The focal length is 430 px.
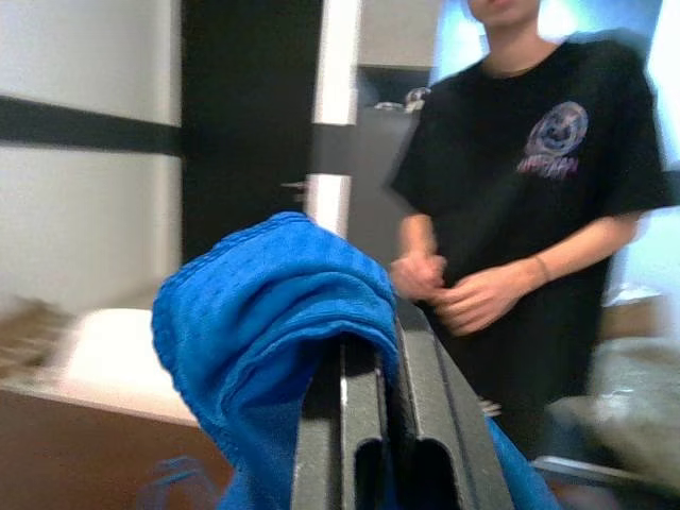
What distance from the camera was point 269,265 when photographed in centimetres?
9.4

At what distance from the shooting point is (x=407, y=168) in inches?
39.60

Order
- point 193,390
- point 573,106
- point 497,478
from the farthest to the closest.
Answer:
point 573,106, point 193,390, point 497,478

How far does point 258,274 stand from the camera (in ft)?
0.301

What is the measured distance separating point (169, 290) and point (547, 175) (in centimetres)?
79.8

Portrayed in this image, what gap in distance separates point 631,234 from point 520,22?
1.395ft

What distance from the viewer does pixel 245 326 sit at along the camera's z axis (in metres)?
0.089

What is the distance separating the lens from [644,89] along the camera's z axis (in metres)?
0.726

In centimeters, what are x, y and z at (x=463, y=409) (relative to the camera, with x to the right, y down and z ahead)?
(2.1, 2.7, 7.2)

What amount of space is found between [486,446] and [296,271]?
1.93 inches

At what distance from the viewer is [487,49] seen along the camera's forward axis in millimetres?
840

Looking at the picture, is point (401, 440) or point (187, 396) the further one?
point (187, 396)

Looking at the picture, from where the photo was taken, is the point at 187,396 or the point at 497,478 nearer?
the point at 497,478

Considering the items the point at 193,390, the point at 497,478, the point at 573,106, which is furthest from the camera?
the point at 573,106

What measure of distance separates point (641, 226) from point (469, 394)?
86.7 centimetres

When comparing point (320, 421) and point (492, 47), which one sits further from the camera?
point (492, 47)

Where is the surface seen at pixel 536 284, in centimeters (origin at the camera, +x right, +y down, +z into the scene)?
(34.6, 6.1, 76.6)

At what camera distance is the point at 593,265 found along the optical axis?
2.629 ft

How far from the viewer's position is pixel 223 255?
4.45 inches

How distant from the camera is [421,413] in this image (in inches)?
2.73

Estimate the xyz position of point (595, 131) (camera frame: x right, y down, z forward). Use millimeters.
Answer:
(439, -205, 745)
